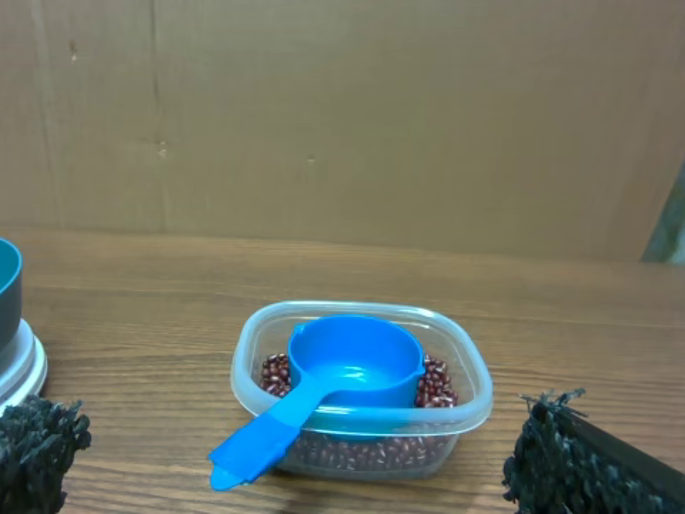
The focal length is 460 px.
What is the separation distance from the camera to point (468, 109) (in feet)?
1.876

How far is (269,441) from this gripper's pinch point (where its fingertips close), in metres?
0.138

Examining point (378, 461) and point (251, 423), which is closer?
point (251, 423)

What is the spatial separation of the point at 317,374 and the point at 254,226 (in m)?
0.337

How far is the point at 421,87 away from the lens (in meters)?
0.559

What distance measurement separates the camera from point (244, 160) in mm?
587

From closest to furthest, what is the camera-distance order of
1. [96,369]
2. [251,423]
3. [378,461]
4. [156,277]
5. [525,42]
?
[251,423], [378,461], [96,369], [156,277], [525,42]

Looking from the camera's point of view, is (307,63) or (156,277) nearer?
(156,277)

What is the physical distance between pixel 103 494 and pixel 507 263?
20.66 inches

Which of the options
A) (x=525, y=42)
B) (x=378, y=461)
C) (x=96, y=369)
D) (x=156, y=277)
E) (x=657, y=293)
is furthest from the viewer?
(x=657, y=293)

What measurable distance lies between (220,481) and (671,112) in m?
0.644

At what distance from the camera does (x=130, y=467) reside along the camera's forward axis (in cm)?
28.5

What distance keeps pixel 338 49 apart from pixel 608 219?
1.362ft

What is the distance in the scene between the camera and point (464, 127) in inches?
22.91

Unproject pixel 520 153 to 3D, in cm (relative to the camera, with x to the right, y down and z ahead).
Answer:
(22.0, -13.0, 59.7)

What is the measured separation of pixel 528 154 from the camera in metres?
0.599

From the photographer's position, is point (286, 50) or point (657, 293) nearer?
point (286, 50)

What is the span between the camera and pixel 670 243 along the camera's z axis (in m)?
0.659

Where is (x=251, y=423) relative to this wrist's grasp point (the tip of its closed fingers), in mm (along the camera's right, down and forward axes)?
(-37, 49, 134)

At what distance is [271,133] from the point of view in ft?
1.883

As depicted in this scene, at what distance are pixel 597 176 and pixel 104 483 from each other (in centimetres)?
62.7

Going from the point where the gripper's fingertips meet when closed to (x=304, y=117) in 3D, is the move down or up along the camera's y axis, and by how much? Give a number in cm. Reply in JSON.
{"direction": "up", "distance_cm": 20.6}

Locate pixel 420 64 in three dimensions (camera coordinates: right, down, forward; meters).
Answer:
(0.090, -0.225, 0.549)

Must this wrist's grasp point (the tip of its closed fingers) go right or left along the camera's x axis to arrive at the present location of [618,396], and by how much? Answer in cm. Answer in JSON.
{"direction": "right", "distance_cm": 23.5}

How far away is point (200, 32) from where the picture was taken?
52.1cm

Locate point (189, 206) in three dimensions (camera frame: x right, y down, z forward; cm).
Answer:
(-20.8, -6.9, 60.8)

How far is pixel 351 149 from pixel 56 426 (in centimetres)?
53.6
